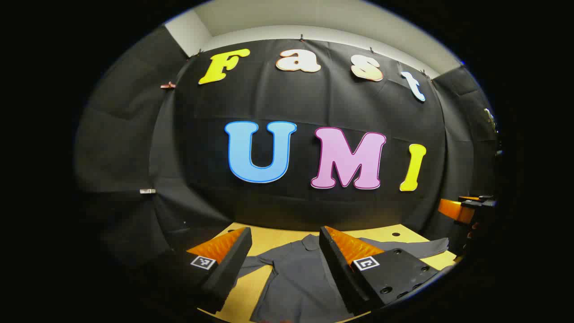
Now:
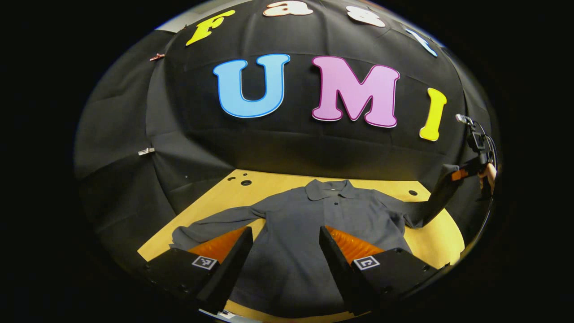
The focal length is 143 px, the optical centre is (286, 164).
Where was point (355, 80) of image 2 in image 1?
[348, 151]
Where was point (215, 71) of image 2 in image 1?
[227, 128]
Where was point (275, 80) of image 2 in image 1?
[282, 149]
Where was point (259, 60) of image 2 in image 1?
[269, 126]
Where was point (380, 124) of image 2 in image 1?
[366, 187]
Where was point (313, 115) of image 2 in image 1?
[311, 184]
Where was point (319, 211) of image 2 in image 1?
[316, 261]
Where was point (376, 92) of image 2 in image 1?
[365, 160]
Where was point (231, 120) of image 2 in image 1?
[238, 181]
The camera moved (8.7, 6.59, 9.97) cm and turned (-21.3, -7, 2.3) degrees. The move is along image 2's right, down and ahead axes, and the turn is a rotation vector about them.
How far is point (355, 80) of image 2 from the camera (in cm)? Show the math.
Match in image 1: (348, 151)
Lens distortion: too large to triangulate
Depth by eye ~ 40.2 cm
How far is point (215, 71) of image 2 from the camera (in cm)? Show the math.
Match in image 1: (227, 128)
Lens distortion: too large to triangulate
Depth by eye ~ 45.1 cm
